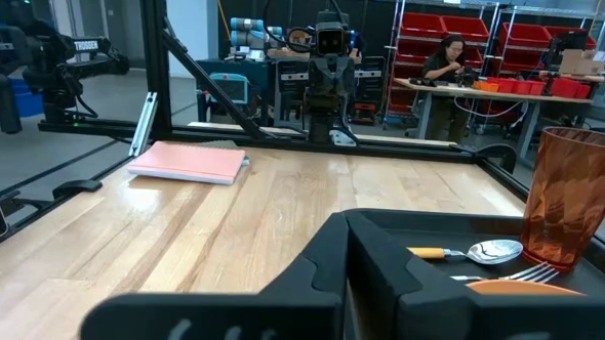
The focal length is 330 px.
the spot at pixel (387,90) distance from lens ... 364.3 centimetres
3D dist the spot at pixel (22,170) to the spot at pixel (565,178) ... 312.0 centimetres
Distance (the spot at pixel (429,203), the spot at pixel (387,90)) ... 331.9 centimetres
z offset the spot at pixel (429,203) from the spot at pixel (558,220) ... 17.4 centimetres
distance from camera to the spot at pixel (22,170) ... 244.5 centimetres
